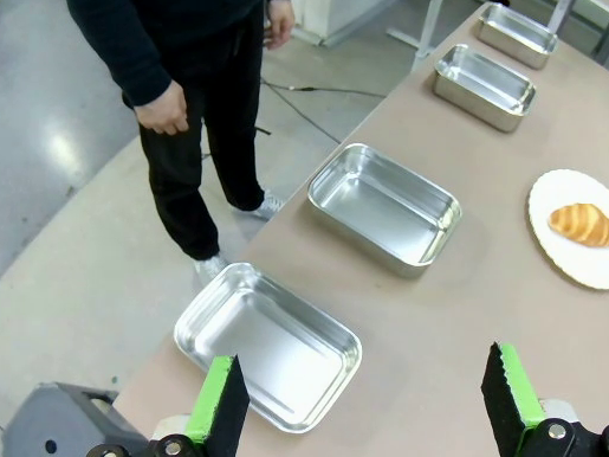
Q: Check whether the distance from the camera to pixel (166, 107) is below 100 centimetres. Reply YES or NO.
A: YES
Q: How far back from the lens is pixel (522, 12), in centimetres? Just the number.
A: 254.8
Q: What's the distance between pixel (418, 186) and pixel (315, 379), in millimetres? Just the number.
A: 290
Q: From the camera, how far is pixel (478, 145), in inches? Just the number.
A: 26.6
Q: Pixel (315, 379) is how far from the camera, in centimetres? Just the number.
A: 47.0
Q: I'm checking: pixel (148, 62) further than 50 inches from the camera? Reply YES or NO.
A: NO
